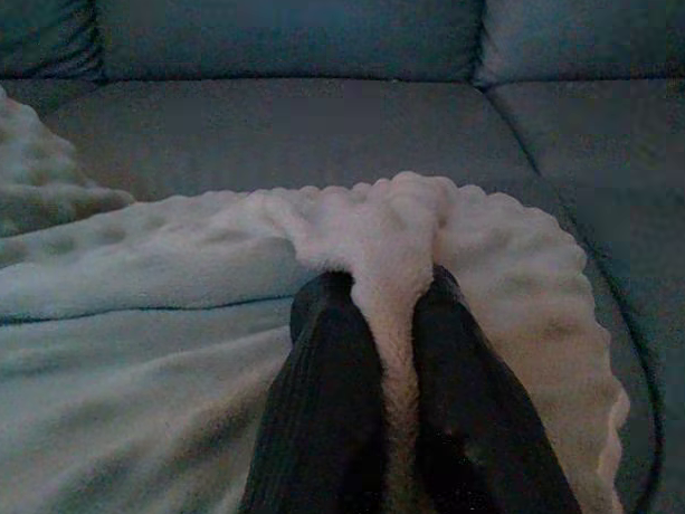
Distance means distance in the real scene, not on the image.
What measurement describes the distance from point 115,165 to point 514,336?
44.6 cm

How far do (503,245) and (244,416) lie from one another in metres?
0.087

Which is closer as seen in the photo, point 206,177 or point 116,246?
point 116,246

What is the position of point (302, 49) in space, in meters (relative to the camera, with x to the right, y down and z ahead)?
(-0.053, -0.270, 0.583)

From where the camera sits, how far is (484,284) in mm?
115

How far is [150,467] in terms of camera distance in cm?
7.7

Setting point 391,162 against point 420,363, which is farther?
point 391,162

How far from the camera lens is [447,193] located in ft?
0.473

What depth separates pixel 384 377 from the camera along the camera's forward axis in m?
0.065

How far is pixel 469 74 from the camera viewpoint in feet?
1.988

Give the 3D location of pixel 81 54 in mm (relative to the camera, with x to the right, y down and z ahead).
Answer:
(-356, -276, 610)

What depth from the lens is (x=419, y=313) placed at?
0.070 metres

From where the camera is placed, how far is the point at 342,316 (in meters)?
0.067

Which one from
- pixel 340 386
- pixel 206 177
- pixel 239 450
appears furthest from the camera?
pixel 206 177

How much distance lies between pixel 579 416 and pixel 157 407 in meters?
0.082

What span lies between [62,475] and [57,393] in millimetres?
22

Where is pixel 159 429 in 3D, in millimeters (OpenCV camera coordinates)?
(-33, 31, 82)

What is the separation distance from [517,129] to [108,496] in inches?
19.86

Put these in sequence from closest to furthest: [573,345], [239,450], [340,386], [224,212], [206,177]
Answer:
[340,386]
[239,450]
[573,345]
[224,212]
[206,177]

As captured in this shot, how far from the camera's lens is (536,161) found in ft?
1.445

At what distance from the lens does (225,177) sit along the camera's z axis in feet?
1.387

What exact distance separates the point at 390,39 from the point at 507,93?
0.165 m

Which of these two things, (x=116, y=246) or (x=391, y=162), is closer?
(x=116, y=246)
